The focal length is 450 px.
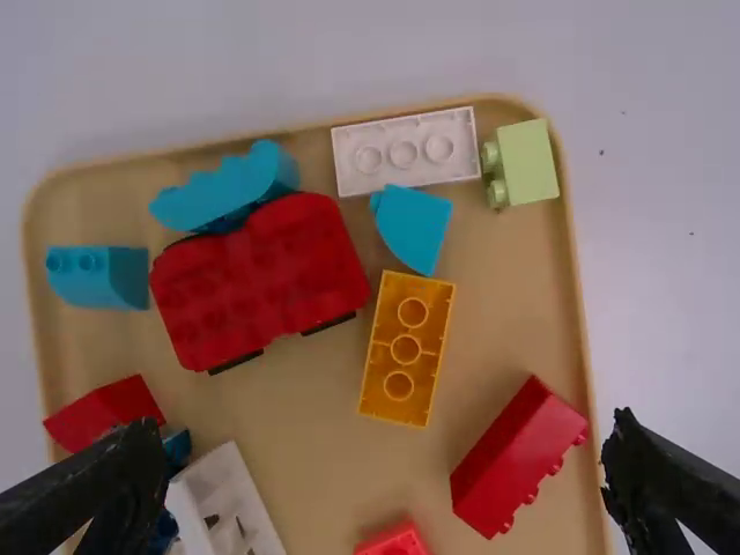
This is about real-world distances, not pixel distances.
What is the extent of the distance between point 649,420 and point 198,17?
300 millimetres

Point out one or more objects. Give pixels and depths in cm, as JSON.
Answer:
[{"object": "yellow brick", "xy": [406, 348], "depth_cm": 19.9}]

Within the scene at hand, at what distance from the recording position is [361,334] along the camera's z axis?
223 millimetres

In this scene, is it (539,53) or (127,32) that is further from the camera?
(127,32)

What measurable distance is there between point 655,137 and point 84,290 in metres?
0.28

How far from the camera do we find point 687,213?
20.5 cm

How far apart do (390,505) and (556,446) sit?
9.1 centimetres

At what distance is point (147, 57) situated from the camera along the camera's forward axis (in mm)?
236

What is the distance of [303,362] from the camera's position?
227mm

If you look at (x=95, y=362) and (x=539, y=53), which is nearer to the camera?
(x=539, y=53)

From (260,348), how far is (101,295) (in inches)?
3.30

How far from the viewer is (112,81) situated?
0.24 m

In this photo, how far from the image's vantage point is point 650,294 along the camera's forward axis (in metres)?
0.21

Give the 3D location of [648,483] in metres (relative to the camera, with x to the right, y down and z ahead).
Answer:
(0.048, 0.036, 0.080)

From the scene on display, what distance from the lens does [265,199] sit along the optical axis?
199mm

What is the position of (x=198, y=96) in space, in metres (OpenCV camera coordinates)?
(-0.094, -0.096, 0.233)

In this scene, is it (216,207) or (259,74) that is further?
(259,74)

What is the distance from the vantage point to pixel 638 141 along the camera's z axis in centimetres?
20.6
